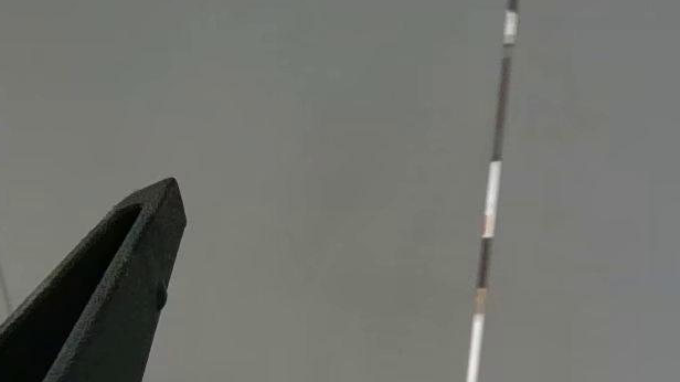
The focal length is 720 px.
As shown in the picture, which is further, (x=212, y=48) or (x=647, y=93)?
(x=212, y=48)

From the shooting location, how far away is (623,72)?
42.3 cm

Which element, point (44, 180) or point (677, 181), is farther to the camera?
point (44, 180)

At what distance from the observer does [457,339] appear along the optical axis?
1.763 ft

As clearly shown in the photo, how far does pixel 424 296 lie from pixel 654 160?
18.9cm

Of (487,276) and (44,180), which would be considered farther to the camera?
(44,180)

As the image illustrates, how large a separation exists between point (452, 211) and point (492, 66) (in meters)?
0.105

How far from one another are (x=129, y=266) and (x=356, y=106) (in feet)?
1.251

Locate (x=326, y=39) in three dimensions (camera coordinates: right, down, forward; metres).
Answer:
(-0.008, -0.096, 0.464)

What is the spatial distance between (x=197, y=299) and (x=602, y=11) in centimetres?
37.1

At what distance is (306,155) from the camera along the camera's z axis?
1.650 feet

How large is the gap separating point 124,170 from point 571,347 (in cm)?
35.7

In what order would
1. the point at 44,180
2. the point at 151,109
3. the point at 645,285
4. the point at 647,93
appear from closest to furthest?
the point at 647,93, the point at 645,285, the point at 151,109, the point at 44,180

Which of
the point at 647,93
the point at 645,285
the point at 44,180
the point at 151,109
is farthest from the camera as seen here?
the point at 44,180

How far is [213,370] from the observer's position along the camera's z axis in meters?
0.615

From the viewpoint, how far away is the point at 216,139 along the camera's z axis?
0.517 meters

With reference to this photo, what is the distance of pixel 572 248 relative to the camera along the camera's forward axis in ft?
1.579

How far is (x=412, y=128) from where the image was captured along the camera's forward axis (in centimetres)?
47.4

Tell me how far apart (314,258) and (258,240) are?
0.044 meters

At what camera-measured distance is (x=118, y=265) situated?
0.102m

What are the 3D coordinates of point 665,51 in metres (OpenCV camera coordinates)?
(0.192, -0.083, 0.412)

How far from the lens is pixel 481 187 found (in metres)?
0.478

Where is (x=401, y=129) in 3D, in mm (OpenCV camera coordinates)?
(41, -40, 476)
